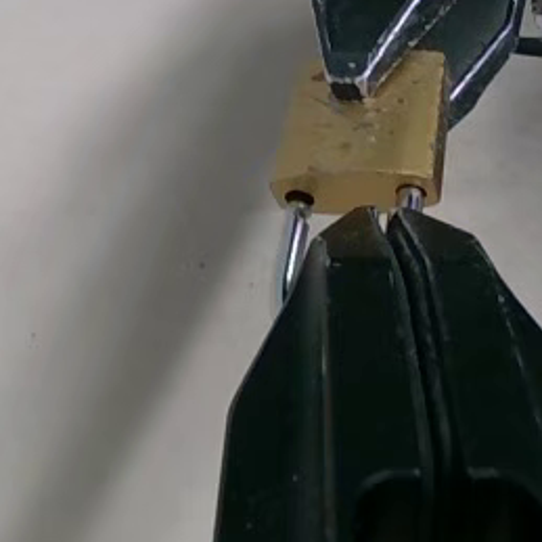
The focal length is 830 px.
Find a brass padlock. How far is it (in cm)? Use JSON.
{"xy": [360, 139], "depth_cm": 11.1}
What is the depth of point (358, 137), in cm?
11.1
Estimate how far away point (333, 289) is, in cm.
7.6
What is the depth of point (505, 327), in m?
0.07
